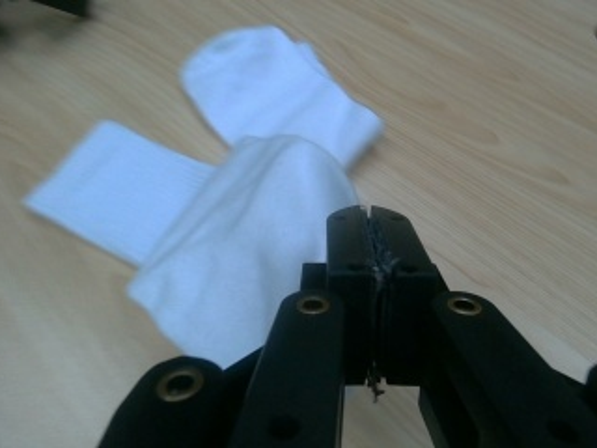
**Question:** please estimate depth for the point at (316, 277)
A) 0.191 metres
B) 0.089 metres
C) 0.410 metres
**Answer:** B) 0.089 metres

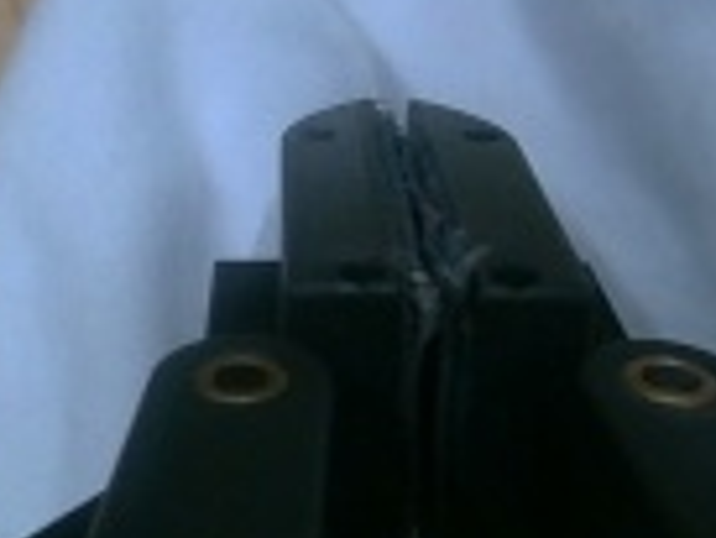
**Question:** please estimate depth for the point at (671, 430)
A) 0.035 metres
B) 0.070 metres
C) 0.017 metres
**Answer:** B) 0.070 metres

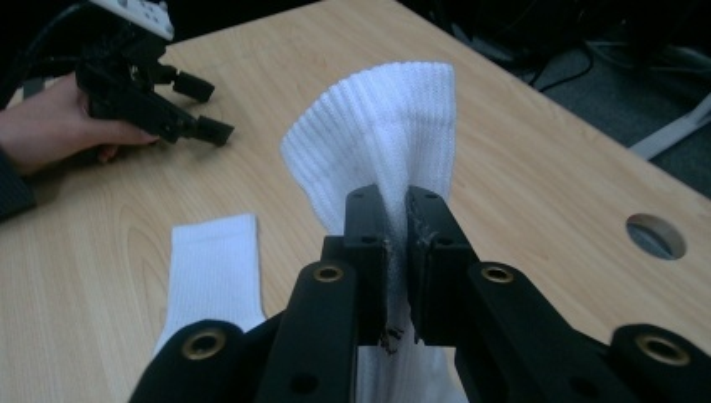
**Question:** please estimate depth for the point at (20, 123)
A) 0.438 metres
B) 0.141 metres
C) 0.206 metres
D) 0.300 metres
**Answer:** D) 0.300 metres

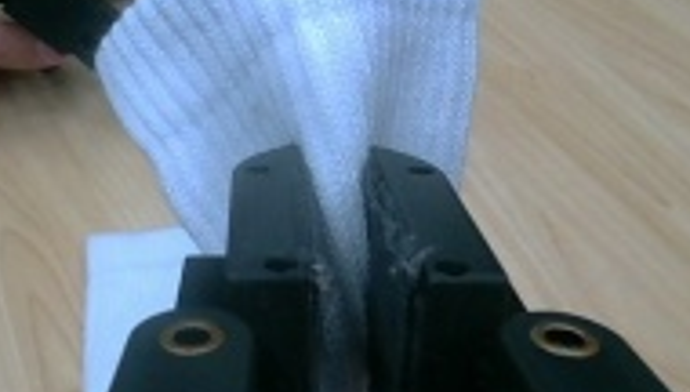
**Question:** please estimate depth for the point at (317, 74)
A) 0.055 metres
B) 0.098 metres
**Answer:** B) 0.098 metres

